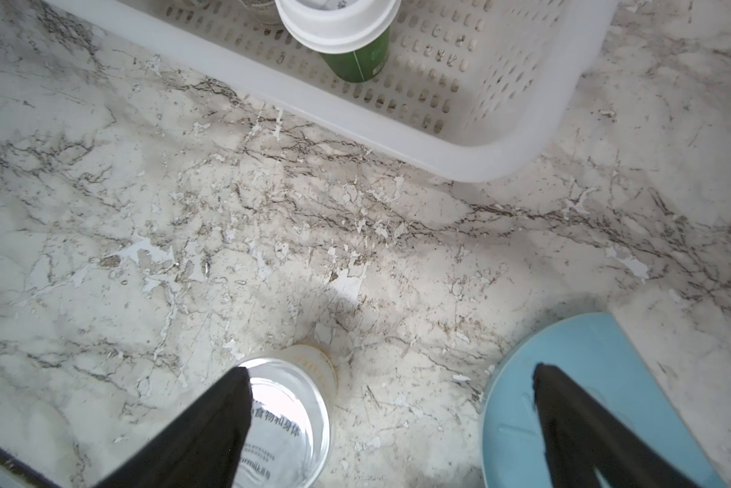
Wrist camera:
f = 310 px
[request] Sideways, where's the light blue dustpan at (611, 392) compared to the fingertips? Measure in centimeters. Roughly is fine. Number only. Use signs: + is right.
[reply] 15
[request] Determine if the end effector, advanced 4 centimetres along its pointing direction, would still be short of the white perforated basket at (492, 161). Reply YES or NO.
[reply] YES
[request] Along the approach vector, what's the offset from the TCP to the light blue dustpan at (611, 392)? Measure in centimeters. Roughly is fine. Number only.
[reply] 7
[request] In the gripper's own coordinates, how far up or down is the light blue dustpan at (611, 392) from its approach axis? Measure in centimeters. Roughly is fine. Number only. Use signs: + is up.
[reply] -11
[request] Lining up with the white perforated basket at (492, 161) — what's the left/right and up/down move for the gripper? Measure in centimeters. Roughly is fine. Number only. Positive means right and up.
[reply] (4, 5)
